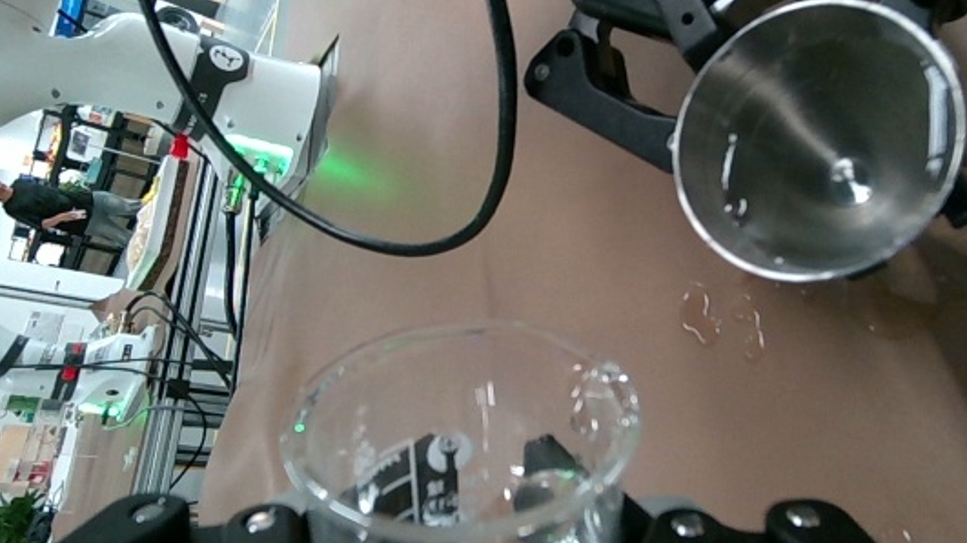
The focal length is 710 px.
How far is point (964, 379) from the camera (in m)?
0.208
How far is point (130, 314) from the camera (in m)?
1.519
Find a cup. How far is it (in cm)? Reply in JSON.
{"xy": [456, 454], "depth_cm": 13.6}
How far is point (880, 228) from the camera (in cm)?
14.3
